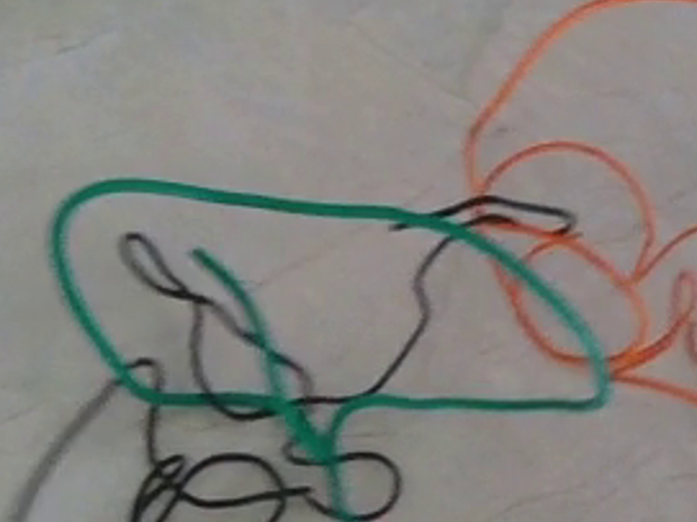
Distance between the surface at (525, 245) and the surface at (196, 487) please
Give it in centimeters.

11.8

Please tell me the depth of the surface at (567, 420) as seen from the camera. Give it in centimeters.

27.8

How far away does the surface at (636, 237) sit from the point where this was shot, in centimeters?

31.2

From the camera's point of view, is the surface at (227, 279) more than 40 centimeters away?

No.

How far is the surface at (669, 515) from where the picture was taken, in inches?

10.9

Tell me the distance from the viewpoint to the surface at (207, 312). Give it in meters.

0.259

